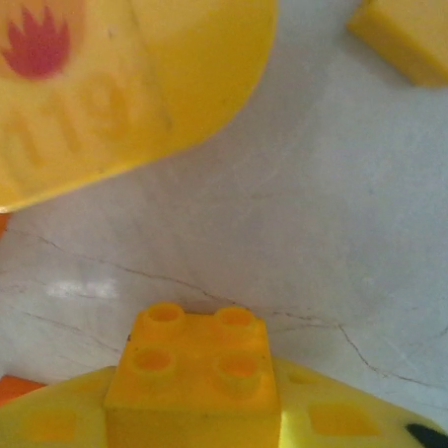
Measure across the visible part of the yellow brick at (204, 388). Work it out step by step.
True span: about 3.2 cm
Endpoints: (109, 388), (275, 388)
Apparent span = 275 - 109 = 166 px
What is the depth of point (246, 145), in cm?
8.3
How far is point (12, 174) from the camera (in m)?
0.059
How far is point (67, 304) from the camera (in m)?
0.105
